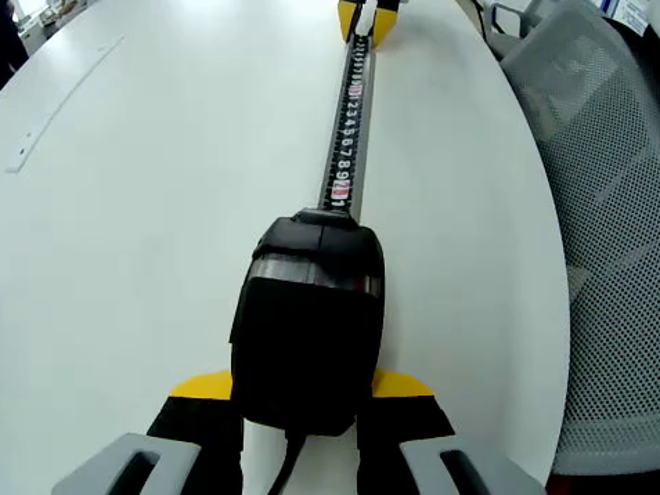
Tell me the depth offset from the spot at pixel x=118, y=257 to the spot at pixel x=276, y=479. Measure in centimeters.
around -5.4 cm
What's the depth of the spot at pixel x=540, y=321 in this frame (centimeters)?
around 16.4 cm
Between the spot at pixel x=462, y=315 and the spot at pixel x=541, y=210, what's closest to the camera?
the spot at pixel x=462, y=315
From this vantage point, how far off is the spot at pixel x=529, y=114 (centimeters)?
around 24.7 cm
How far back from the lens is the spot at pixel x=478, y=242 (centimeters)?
around 18.5 cm
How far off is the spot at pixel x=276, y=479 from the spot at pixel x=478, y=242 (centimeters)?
around 19.2 cm
